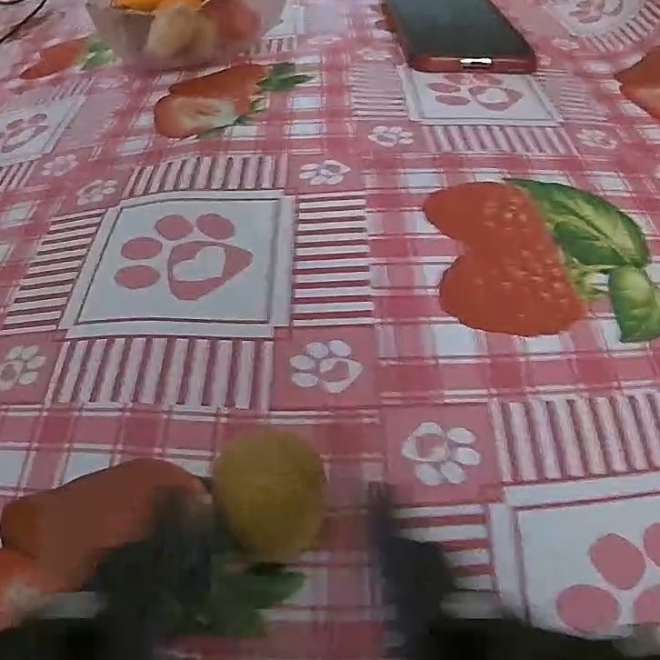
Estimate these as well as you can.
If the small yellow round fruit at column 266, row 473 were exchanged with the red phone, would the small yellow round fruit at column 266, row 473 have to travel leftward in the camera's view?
no
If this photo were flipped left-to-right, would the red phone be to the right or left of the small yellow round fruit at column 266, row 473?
left
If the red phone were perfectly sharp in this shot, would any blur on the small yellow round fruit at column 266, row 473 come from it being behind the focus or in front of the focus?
in front of the focus
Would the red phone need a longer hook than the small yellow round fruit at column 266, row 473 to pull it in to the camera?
yes
